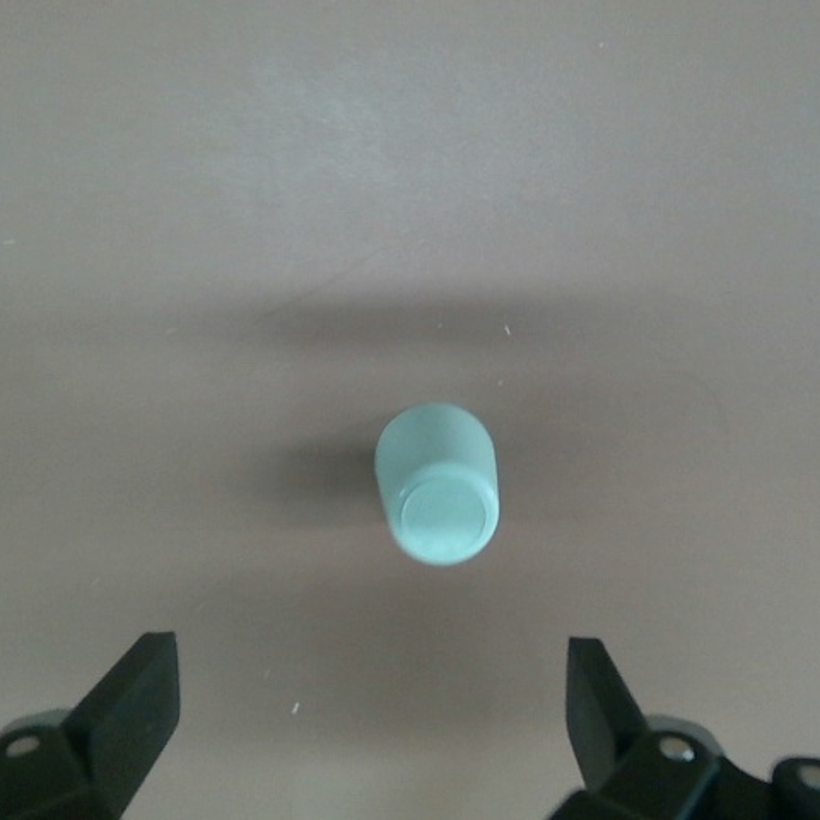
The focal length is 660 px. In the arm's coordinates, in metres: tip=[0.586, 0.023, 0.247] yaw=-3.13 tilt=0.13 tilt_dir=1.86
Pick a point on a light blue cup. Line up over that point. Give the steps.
Light blue cup: pixel (436, 451)
Spot straight below the gripper: (386, 412)
Gap right in the image ≈ 0.027 m
Gap up in the image ≈ -0.007 m
Image right, in the arm's axes = (cos(yaw), sin(yaw)) = (cos(-3.13), sin(-3.13)) = (-1.000, -0.012)
Image up, in the arm's axes = (-sin(yaw), cos(yaw)) = (0.012, -1.000)
Move = gap right × image right + gap up × image up = 0.027 × (-1.000, -0.012) + (-0.007) × (0.012, -1.000) = (-0.027, 0.007) m
Goal = tip + move = (0.586, 0.023) + (-0.027, 0.007) = (0.559, 0.030) m
Length of the move = √((-0.027)² + 0.007²) = 0.028 m
Lined up before moving (within 0.02 m)? 0.028 ≥ 0.02, so no
